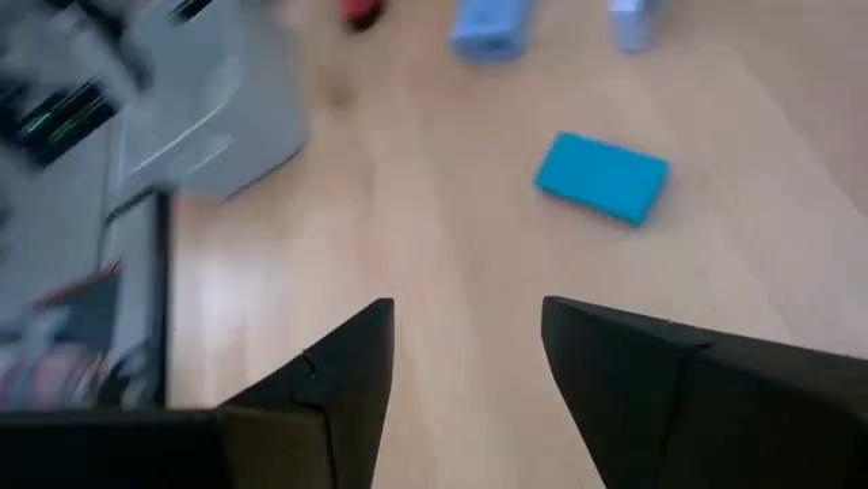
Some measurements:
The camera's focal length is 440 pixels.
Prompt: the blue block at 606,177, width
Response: approx. 3.5 centimetres

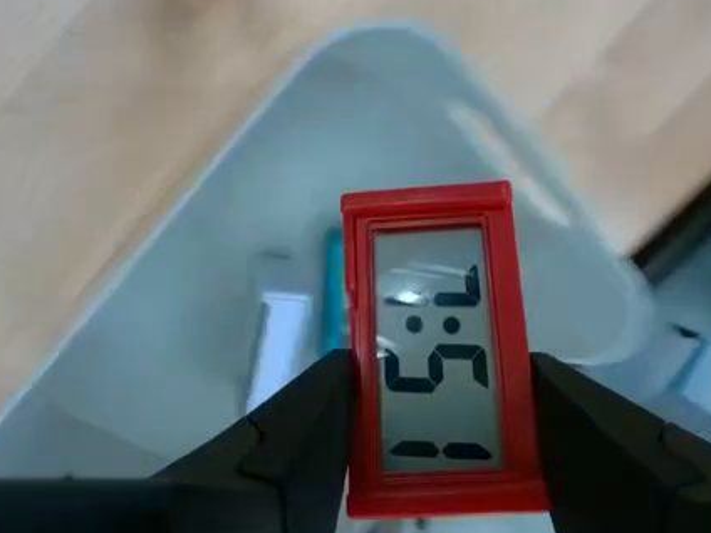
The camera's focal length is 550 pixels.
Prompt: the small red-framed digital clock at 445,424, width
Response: approx. 3.2 centimetres

